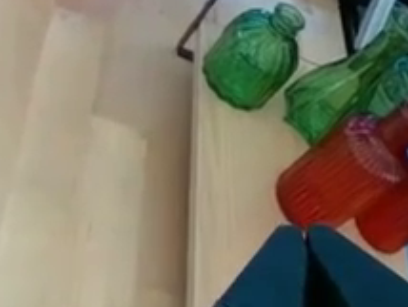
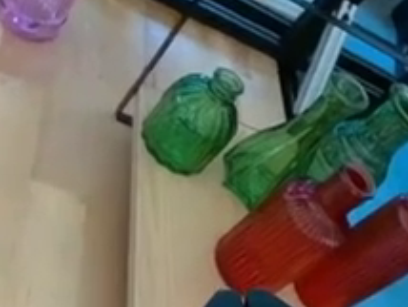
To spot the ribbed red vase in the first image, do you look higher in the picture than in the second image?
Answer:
yes
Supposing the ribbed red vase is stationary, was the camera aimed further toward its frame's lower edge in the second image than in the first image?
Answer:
no
